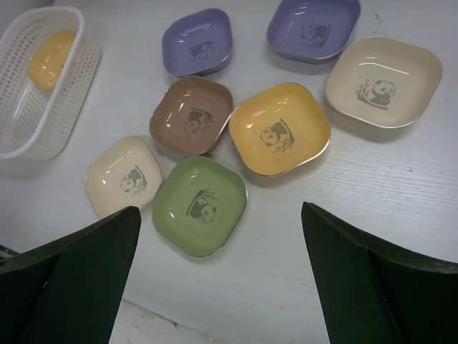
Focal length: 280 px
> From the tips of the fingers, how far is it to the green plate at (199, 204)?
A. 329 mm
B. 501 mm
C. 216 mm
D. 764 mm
A
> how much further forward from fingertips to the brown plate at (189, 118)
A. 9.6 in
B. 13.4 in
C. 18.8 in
B
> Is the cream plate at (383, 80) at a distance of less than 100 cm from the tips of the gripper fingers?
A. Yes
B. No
A
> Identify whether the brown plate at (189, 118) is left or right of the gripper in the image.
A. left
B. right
A
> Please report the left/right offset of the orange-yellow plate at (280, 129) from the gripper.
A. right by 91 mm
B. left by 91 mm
A
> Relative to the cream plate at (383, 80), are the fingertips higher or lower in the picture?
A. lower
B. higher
A
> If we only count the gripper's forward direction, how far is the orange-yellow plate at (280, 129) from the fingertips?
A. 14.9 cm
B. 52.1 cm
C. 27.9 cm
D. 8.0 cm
C
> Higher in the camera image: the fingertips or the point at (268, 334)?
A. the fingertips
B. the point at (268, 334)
A
